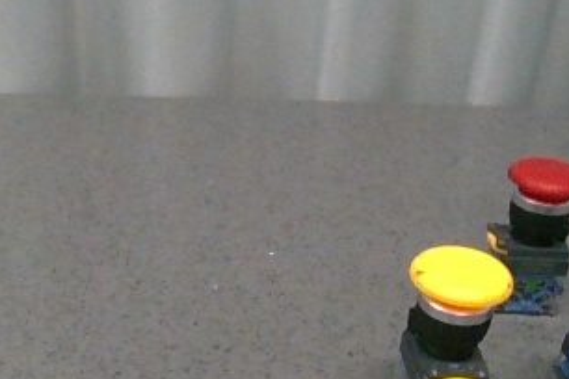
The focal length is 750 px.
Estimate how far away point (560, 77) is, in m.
0.691
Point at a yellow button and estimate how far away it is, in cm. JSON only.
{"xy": [458, 277], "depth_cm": 27.8}
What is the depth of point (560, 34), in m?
0.674
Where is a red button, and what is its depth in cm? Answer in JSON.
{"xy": [549, 181], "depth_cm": 35.1}
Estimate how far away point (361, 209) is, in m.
0.491
